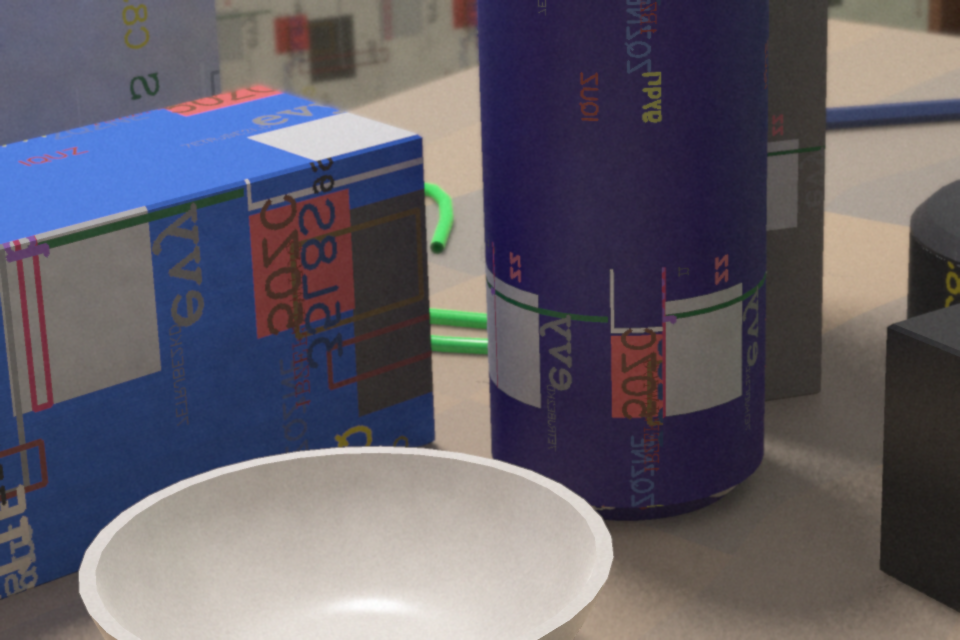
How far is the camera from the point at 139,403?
1.643 feet

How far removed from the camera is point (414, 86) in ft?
12.41

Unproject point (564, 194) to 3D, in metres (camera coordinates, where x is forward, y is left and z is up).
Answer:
(0.488, -0.017, 0.025)

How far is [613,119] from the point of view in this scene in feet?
1.57

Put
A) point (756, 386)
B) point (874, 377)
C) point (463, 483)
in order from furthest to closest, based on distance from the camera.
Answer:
1. point (874, 377)
2. point (756, 386)
3. point (463, 483)

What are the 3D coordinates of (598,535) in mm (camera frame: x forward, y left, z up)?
(444, -22, -40)

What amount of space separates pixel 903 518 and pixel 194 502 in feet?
0.46

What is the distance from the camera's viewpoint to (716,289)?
498 mm

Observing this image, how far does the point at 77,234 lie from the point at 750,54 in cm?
14.0

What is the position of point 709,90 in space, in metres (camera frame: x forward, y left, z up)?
(0.481, -0.046, 0.046)

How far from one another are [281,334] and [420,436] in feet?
0.17

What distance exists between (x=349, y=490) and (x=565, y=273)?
63mm

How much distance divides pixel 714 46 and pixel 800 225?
94 millimetres

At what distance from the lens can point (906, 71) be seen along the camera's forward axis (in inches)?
33.65

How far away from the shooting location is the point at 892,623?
47.0 centimetres

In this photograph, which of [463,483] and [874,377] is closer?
[463,483]

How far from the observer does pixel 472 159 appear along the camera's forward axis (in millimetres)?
771

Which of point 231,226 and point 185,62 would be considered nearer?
point 231,226

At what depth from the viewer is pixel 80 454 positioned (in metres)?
0.49

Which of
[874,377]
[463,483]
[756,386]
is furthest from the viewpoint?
[874,377]

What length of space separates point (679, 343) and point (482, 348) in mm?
118

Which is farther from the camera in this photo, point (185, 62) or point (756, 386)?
point (185, 62)

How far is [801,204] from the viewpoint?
0.56 m
